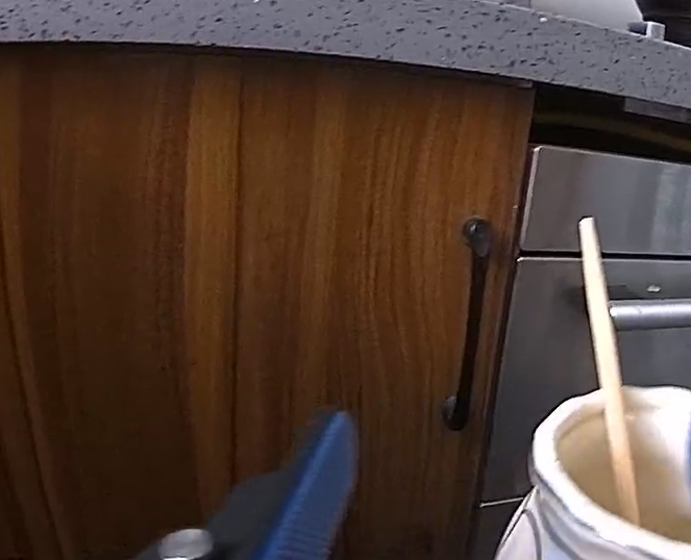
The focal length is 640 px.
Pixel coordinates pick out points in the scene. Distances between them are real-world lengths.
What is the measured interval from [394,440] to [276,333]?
4.74 inches

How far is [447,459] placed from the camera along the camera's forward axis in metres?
0.47

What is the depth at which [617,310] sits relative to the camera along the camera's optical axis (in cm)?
40.5

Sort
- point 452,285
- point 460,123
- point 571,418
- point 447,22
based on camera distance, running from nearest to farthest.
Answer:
point 571,418 → point 447,22 → point 460,123 → point 452,285

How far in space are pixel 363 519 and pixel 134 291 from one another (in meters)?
0.24

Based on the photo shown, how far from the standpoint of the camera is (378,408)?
44.1 cm

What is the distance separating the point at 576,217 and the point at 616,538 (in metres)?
0.34

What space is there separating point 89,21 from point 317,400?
0.901 ft

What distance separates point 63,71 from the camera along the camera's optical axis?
1.083 ft

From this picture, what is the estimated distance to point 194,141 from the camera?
0.36 m

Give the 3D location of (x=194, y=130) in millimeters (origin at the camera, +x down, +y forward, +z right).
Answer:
(-83, 357, -90)

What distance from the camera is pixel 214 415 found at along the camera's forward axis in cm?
41.8

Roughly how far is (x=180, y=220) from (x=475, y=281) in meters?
0.19

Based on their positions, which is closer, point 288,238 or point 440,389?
point 288,238

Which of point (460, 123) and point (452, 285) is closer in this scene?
point (460, 123)

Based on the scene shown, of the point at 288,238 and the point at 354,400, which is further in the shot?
the point at 354,400

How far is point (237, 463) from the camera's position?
1.419 feet

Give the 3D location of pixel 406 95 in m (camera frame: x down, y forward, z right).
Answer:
(-0.111, 0.375, 0.034)

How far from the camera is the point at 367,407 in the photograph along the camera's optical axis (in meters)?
0.44

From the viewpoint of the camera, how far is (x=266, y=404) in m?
0.42

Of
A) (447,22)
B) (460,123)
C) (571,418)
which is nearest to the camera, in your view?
(571,418)

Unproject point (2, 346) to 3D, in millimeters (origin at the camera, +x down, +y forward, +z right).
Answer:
(43, 373, -226)

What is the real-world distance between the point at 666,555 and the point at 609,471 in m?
0.06
